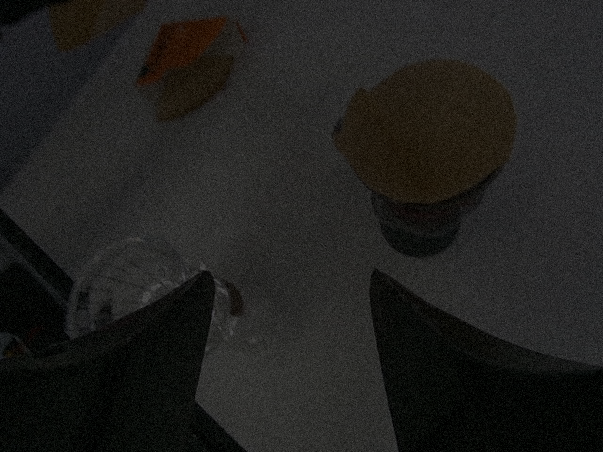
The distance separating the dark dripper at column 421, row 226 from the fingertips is 19.2 cm.
